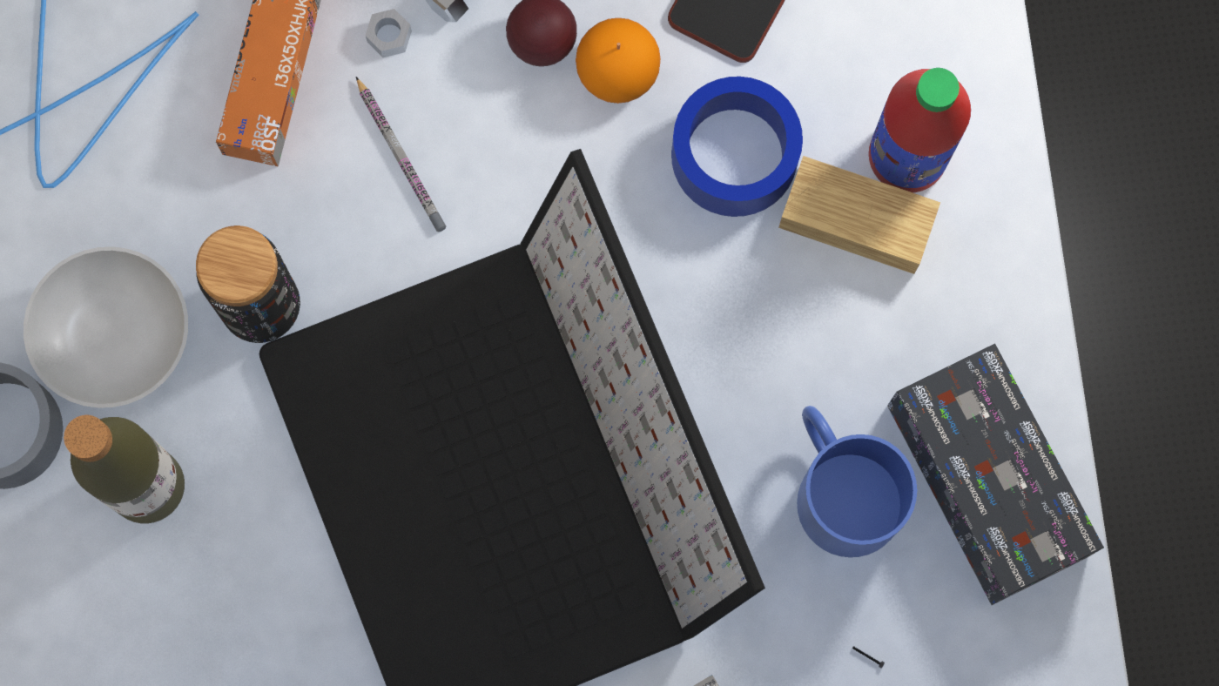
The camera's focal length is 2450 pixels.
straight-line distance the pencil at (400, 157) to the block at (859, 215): 0.37 meters
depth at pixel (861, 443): 1.85 meters
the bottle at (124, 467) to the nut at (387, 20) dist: 0.45 meters
